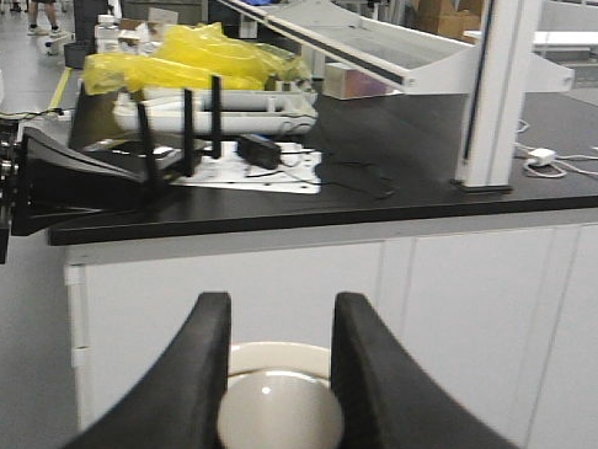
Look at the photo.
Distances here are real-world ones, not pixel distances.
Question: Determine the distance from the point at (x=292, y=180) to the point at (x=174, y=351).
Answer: about 99.3 centimetres

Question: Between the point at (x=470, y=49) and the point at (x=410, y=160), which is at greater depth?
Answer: the point at (x=410, y=160)

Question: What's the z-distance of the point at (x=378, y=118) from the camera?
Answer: about 157.7 centimetres

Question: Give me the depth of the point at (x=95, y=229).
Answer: about 87.5 centimetres

